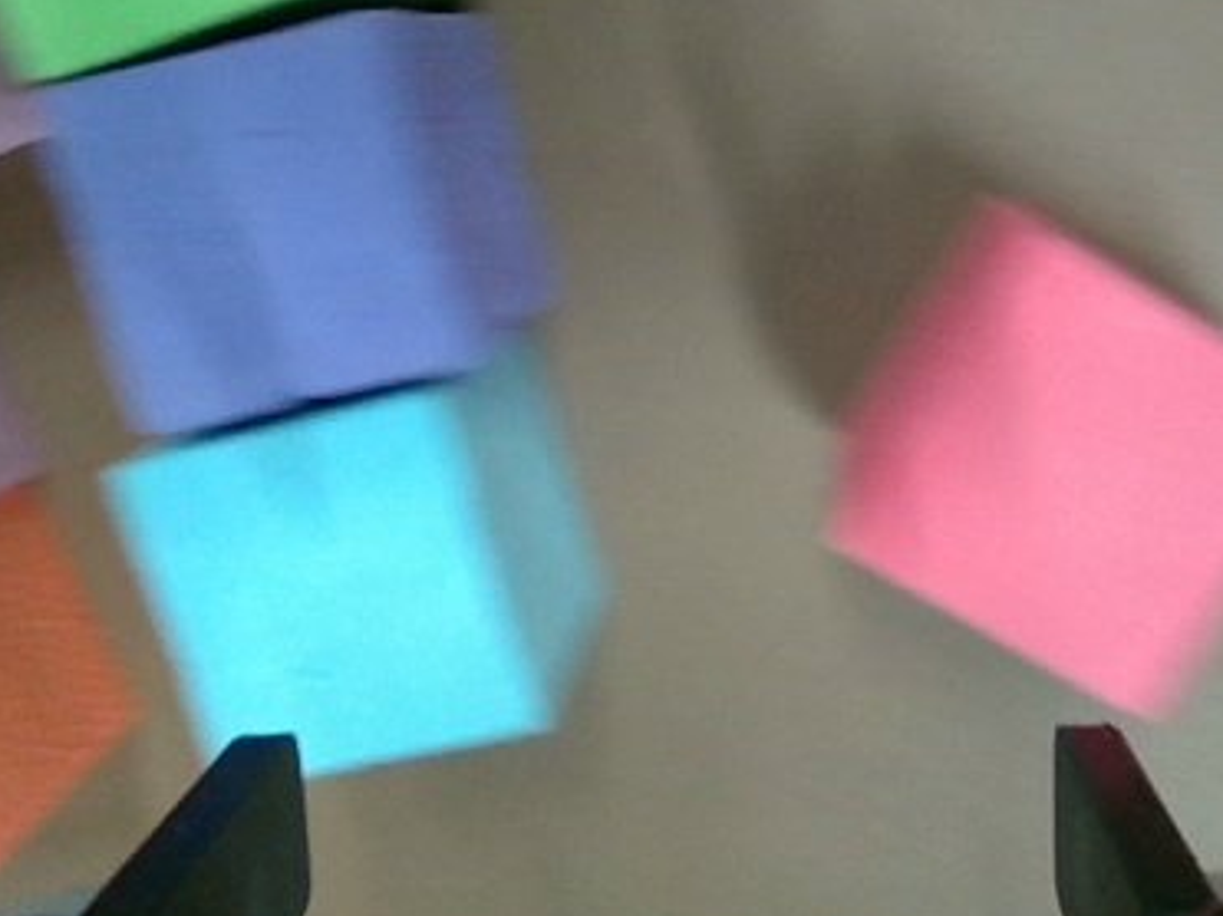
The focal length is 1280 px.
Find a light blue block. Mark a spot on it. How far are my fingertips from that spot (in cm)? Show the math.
Where the fingertips would meet: pixel (682, 743), depth ~ 16.4 cm
Light blue block: pixel (374, 578), depth ~ 20.8 cm
Forward = object depth - fingertip depth = 20.8 - 16.4 = 4.4 cm
Right of the fingertips ~ -5.3 cm
Down from the fingertips ~ -1.1 cm
Straight-line distance = sqrt(forward**2 + right**2 + down**2) = sqrt(4.4**2 + (-5.3)**2 + (-1.1)**2) = 7.0 cm
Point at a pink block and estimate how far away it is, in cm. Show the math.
Pixel: (1082, 472)
Edges: (978, 629), (1179, 312)
Apparent span = sqrt((1179 - 978)**2 + (629 - 312)**2) = 375 px
Real span ~ 6.0 cm
Distance from the camera = focal length * real span / apparent span = 1280 * 6.0 / 375 = 20.5 cm
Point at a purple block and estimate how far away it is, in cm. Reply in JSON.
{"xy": [301, 215], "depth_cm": 20.1}
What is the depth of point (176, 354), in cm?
20.6
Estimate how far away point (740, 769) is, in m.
0.279
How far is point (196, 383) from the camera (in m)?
0.207
